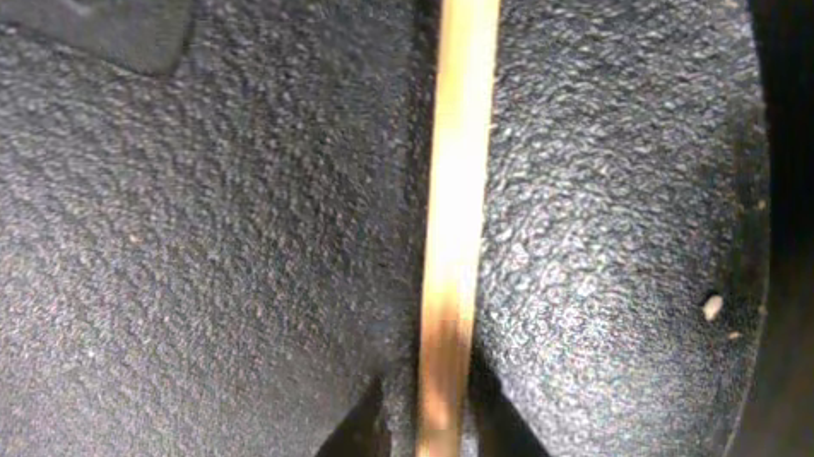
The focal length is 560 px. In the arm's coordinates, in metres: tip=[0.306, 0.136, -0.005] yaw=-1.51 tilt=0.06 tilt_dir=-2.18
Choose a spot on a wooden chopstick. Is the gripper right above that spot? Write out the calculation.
Wooden chopstick: at (455, 166)
Spot straight below the gripper: (423, 419)
Offset right in the image ≈ 0.004 m
Offset up in the image ≈ 0.047 m
Image right, in the arm's axes = (cos(yaw), sin(yaw)) = (cos(-1.51), sin(-1.51)) = (0.061, -0.998)
Image up, in the arm's axes = (-sin(yaw), cos(yaw)) = (0.998, 0.061)
Move = offset right · image right + offset up · image up = 0.004 · (0.061, -0.998) + 0.047 · (0.998, 0.061) = (0.047, -0.001) m
Goal = tip + move = (0.306, 0.136) + (0.047, -0.001) = (0.353, 0.135) m
Length of the move = √(0.047² + (-0.001)²) = 0.047 m
Lined up (within 0.02 m)? 0.047 ≥ 0.02, so no
